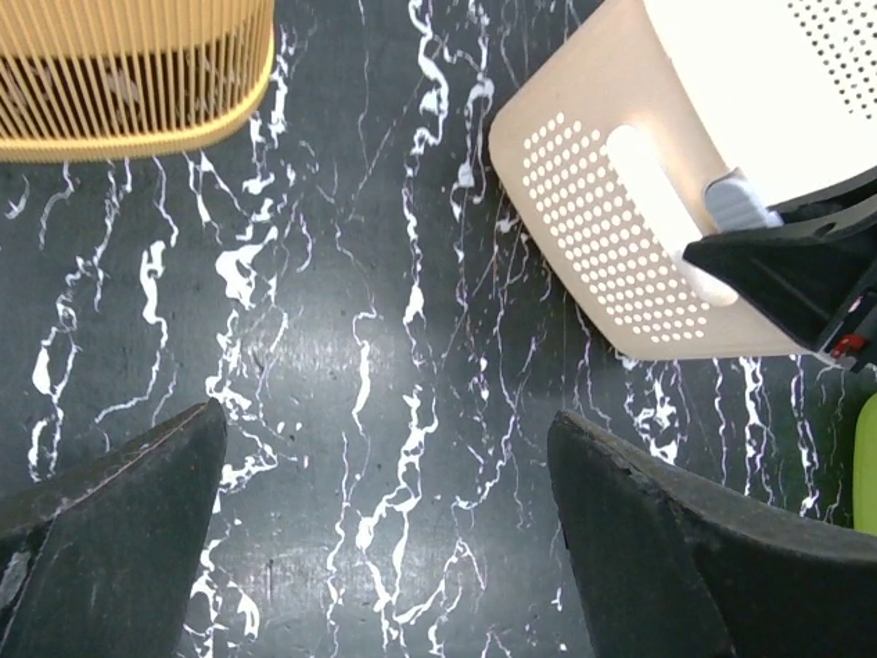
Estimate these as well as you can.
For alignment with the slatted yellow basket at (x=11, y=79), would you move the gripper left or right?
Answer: left
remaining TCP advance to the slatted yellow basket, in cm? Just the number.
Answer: 20.8
